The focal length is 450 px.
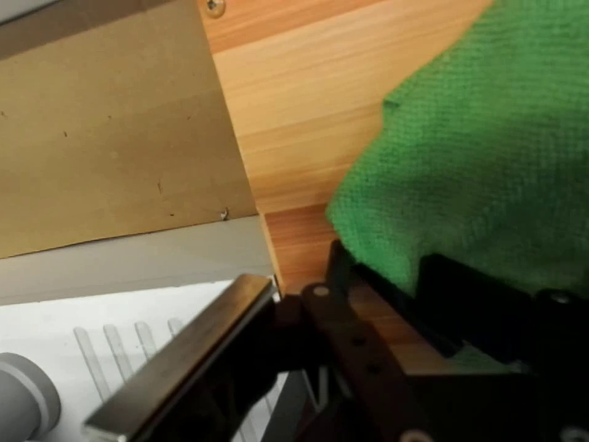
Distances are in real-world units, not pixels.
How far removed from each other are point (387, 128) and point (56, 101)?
243 millimetres

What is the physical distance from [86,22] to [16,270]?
6.77 inches

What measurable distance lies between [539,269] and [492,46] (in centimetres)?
6.6

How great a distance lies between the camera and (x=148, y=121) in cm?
28.4

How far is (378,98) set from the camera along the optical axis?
0.475 feet

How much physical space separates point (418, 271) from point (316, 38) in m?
0.082

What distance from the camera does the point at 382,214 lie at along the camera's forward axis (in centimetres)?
14.6

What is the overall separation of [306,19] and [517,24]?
6.3cm

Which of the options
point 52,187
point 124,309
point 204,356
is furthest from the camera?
point 52,187

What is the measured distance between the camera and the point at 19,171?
0.325 metres

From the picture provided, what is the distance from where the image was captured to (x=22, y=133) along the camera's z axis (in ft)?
1.023

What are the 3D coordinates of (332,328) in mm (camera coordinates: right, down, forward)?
(9, 24, 101)

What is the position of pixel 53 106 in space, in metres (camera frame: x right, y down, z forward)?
(-0.155, -0.074, 0.297)

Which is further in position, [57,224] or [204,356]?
[57,224]

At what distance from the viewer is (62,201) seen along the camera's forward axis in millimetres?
325

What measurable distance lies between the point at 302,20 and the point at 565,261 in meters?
0.109

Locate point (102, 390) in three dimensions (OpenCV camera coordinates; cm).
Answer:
(-9.7, 8.6, 23.4)

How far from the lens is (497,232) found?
13.4 cm

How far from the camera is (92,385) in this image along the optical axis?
235 millimetres

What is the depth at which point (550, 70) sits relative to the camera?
113mm

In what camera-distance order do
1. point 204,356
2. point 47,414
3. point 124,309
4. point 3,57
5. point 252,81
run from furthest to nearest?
point 3,57
point 47,414
point 124,309
point 252,81
point 204,356

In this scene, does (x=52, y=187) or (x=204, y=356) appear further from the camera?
(x=52, y=187)

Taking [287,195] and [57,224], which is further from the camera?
[57,224]
